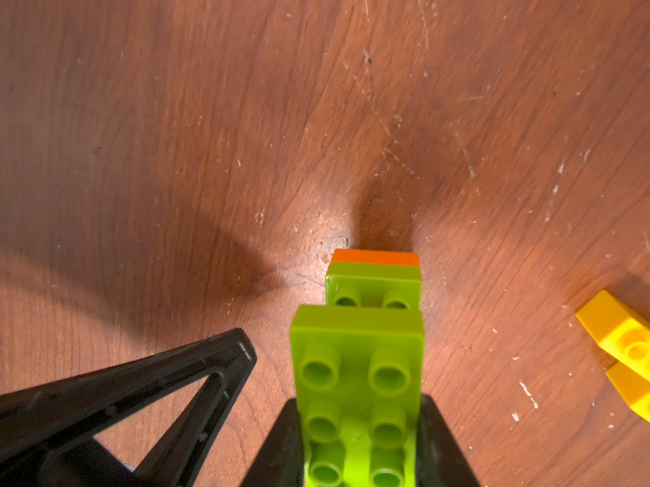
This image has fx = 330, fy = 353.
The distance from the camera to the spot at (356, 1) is 11 centimetres.
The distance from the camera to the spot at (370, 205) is 14 centimetres.
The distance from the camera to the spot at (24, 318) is 20 centimetres.
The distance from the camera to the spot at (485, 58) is 11 centimetres.
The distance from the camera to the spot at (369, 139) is 13 centimetres.
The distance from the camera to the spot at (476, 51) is 11 centimetres.
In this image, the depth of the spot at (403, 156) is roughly 12 centimetres.
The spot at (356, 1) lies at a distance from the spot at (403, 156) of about 5 centimetres.
